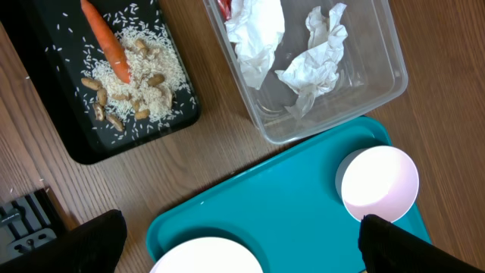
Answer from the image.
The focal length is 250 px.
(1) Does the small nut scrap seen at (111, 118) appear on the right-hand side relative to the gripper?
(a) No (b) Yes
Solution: (a)
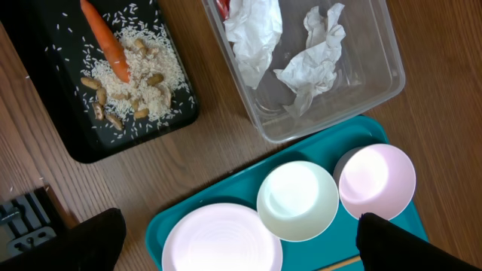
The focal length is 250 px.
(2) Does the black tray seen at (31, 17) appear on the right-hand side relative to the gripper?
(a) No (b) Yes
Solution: (a)
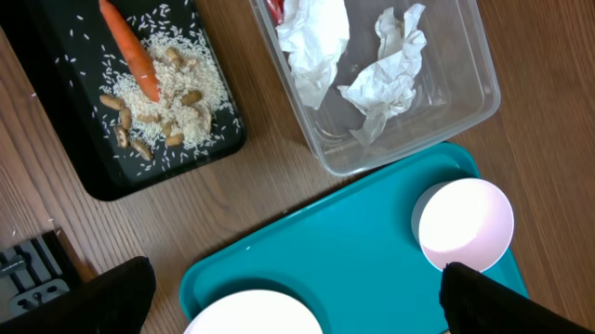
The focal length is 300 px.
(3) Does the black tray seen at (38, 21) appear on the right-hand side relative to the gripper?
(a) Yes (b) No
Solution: (b)
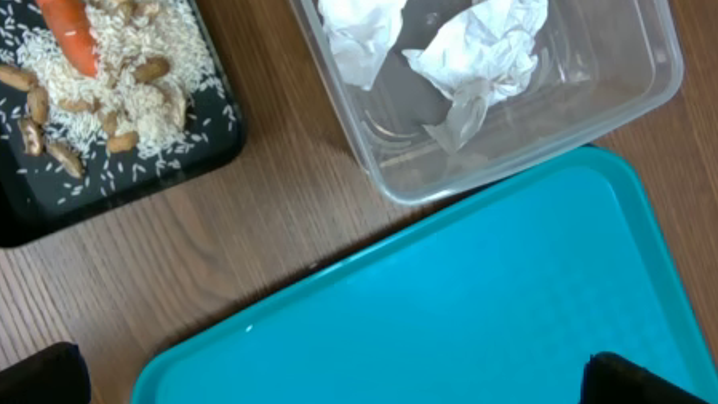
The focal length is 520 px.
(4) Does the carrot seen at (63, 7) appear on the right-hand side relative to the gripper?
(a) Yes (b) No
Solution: (b)
